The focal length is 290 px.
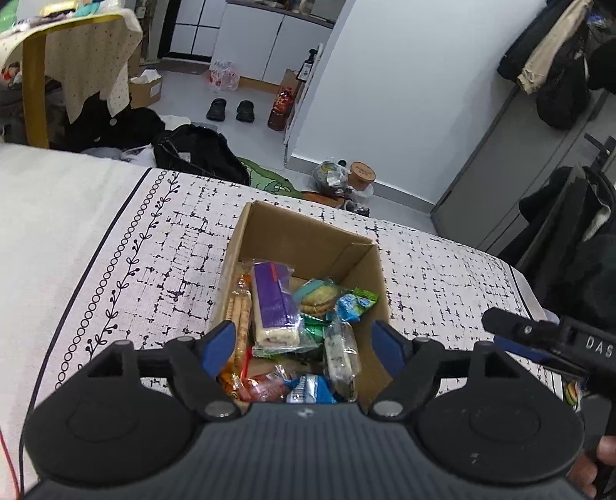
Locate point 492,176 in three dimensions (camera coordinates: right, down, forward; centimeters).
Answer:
(94.4, -40.3, 116.9)

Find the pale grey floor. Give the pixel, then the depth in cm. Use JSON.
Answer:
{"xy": [185, 96], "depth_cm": 167.2}

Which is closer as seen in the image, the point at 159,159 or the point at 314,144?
the point at 159,159

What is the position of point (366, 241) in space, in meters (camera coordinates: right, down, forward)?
(0.072, -0.018, 0.328)

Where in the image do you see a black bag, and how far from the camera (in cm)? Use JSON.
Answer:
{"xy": [196, 152], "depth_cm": 91.8}

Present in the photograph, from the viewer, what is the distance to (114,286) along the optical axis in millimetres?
278

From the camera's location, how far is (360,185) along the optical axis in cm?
132.5

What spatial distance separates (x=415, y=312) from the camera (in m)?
0.401

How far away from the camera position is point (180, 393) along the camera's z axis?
0.064 m

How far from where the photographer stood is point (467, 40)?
2.797 feet

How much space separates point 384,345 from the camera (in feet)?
0.412

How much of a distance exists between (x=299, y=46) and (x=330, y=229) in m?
2.262

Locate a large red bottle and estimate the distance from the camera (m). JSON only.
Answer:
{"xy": [281, 108], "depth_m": 1.537}

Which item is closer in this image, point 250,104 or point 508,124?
point 508,124

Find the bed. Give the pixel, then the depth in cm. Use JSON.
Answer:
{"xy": [116, 246], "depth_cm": 31.2}

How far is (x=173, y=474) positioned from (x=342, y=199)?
53.73 inches

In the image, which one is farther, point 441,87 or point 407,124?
point 407,124

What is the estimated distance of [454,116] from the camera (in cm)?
117.5

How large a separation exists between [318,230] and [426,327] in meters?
0.222

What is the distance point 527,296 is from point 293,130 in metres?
1.303

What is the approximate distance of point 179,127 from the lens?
3.259 feet
